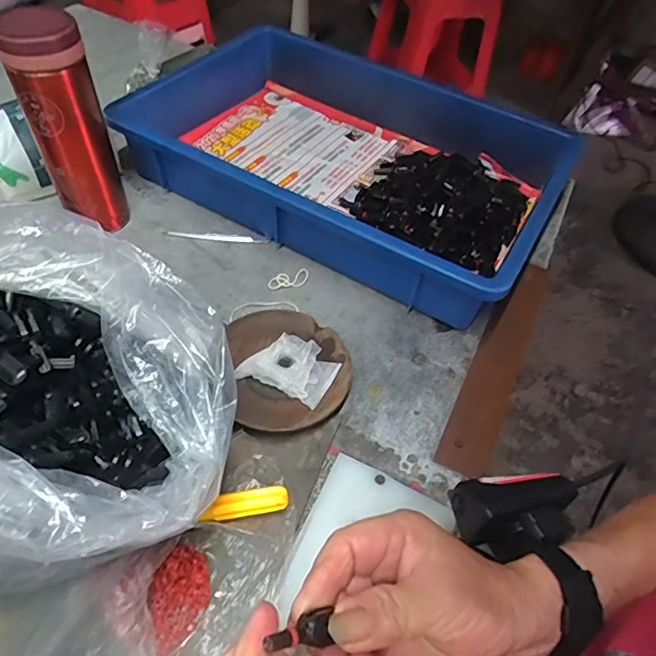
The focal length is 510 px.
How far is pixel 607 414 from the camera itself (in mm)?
1205

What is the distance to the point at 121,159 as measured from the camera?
0.56m

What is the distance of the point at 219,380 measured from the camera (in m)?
0.31

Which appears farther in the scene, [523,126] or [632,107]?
[632,107]

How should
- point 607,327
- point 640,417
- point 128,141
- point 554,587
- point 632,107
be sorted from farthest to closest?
1. point 632,107
2. point 607,327
3. point 640,417
4. point 128,141
5. point 554,587

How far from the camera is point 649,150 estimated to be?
6.811ft

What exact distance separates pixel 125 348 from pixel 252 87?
0.53 m

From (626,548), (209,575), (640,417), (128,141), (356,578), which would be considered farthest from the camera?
(640,417)

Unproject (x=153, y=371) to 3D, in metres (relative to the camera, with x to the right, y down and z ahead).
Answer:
(-0.108, 0.027, 0.315)

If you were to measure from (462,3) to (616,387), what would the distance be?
129.0cm

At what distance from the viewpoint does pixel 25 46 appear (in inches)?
14.89

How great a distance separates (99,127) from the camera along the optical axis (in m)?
0.46

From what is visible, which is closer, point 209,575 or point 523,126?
point 209,575

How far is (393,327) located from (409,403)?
0.08 metres

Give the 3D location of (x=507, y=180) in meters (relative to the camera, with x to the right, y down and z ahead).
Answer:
(0.211, -0.173, 0.599)

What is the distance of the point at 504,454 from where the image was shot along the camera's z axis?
1.14 metres

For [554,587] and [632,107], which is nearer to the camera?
[554,587]

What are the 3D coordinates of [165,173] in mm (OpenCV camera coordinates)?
(-171, -162, 535)

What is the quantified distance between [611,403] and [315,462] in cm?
109.6

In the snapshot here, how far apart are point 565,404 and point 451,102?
0.86 m

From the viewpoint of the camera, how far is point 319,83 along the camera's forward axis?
0.69 metres

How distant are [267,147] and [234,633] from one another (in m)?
0.52

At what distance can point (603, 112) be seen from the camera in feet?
6.62
